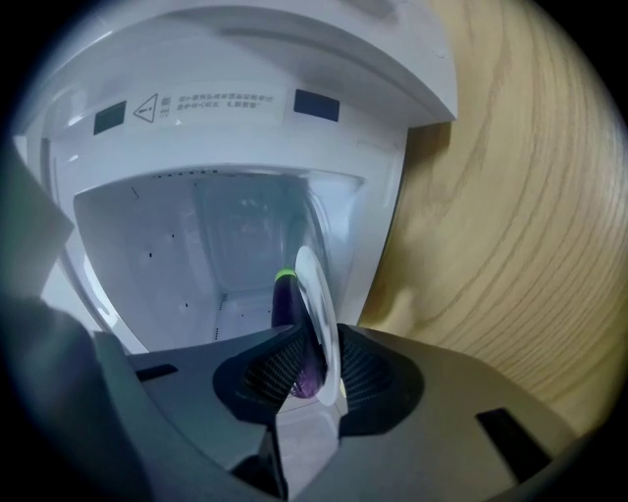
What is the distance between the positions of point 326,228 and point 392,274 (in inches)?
3.06

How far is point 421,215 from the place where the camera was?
0.099m

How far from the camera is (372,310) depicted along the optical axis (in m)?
0.162

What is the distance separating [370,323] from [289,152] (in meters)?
0.189

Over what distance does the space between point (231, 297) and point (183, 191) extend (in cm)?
26.3

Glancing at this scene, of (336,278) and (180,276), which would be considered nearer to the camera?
(336,278)

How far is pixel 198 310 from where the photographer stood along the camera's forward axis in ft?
0.774

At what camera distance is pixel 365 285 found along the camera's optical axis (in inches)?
5.20

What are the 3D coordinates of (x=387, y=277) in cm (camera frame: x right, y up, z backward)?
(7.1, -2.8, -14.0)

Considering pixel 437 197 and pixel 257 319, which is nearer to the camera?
pixel 437 197

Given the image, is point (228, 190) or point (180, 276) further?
point (228, 190)

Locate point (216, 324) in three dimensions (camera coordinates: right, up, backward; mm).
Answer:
(-212, -156, -261)

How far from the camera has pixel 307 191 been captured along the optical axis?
17.5 cm

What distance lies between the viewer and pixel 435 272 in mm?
93

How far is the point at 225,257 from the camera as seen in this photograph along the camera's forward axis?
30.5 centimetres

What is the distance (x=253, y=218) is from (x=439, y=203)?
12.03 inches

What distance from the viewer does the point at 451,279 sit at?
8.1 cm

